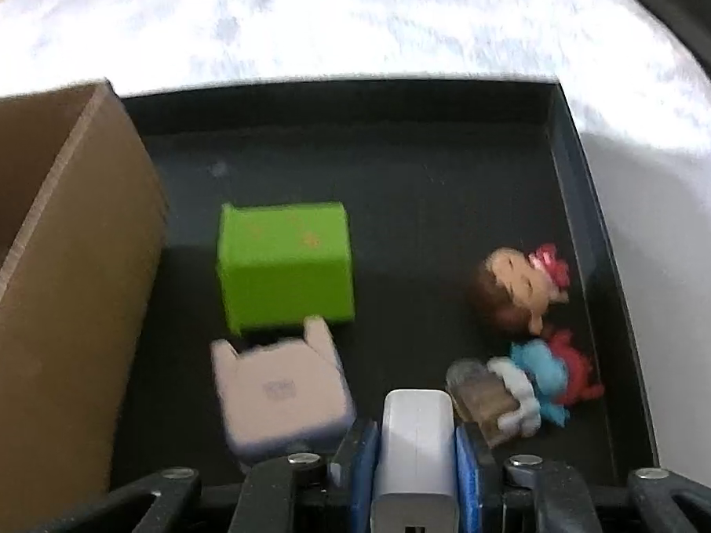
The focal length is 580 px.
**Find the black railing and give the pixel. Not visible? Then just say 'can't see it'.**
can't see it

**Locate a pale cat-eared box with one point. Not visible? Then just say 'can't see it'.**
279,403

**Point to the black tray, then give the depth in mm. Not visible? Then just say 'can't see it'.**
402,151, 285 mm

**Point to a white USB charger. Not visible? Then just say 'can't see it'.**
413,489

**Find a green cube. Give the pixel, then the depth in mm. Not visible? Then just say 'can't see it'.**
283,273, 192 mm

